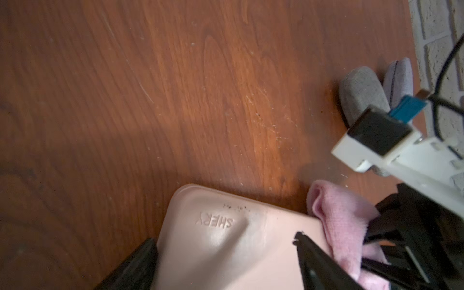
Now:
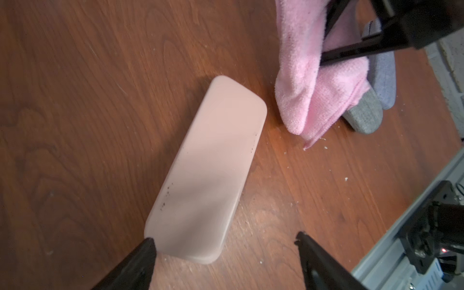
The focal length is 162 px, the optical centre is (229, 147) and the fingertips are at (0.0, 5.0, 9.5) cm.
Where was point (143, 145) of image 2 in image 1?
[166, 177]
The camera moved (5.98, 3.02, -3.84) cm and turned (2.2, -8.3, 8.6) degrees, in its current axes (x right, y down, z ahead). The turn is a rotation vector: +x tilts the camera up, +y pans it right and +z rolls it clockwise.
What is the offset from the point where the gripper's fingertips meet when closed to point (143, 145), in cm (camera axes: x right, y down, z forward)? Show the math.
In image 1: (166, 177)
Lens distortion: small
With the camera's turn undone = (166, 177) rotated by (-2.2, 8.3, -8.6) degrees = (197, 189)
Shift in x = 197 - 143 = 54 px
Pixels from centre = 197 - 229 = -32 px
Depth = (focal length * move right - pixels from centre * move ahead) / shift = (162 * 5.98 - (-32) * (-3.84)) / 54 = (968.76 - 122.88) / 54 = 845.88 / 54 = 15.7 cm
Right of the camera = (x - centre x) * depth / focal length = (143 - 229) * 15.7 / 162 = -8.3 cm
Down from the camera = (y - centre y) * depth / focal length = (145 - 147) * 15.7 / 162 = -0.2 cm
Offset = (right, down, depth) - fingertips = (-8.3, -0.2, 15.7) - (0.0, 5.0, 9.5) = (-8.3, -5.2, 6.2) cm
Would the fingertips close on that exact spot? no
